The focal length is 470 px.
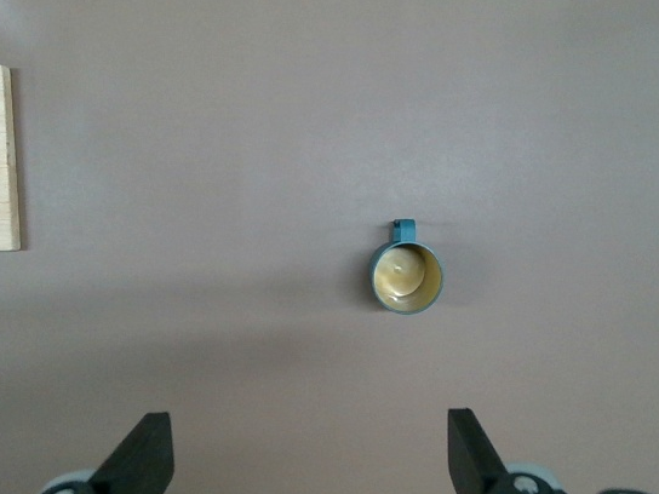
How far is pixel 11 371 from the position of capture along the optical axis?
2.115 ft

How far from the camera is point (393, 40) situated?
1.971 feet

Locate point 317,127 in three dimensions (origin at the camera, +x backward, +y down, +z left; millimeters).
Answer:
(-611, -155, 15)

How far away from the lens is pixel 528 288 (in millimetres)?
616

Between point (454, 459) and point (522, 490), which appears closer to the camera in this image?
point (522, 490)

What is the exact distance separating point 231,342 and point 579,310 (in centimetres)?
46.8

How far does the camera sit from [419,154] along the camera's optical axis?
0.61 meters

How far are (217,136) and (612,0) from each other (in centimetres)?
54.0

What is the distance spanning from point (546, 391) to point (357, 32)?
54.1cm

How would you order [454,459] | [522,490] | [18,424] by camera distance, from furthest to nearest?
[18,424] > [454,459] > [522,490]

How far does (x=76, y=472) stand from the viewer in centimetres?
65.1

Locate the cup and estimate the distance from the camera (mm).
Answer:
[408,277], 615 mm

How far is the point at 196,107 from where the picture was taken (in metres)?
0.61

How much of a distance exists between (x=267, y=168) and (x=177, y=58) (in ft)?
0.60

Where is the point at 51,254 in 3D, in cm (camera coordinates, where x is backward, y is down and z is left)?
(-63.3, 1.0, 37.1)

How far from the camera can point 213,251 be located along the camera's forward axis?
626 mm

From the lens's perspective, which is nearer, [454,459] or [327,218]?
[454,459]

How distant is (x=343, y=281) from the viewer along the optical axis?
0.62 meters
